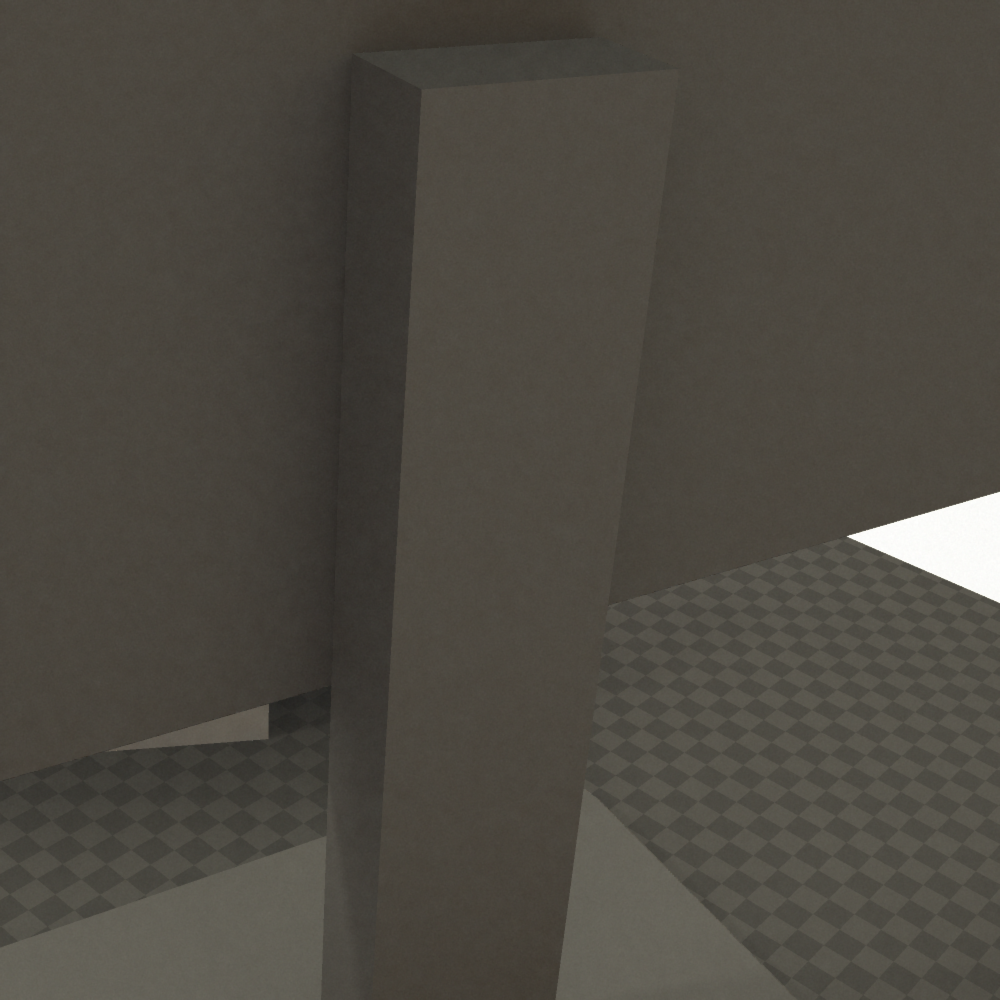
Relative to the camera, pixel (321, 890) is deeper than pixel (369, 871) by 12.6 centimeters.
Relative to the camera, pixel (655, 915) is deeper than pixel (125, 203) by 20.7 centimeters.
Relative to the camera, pixel (162, 976) is deeper than pixel (129, 6) by 18.5 centimeters.
From the viewpoint of this photo, pixel (763, 611) is 65.5 centimeters away.
As the crow flies, pixel (129, 6) to pixel (763, 611) is 45.1 centimeters.
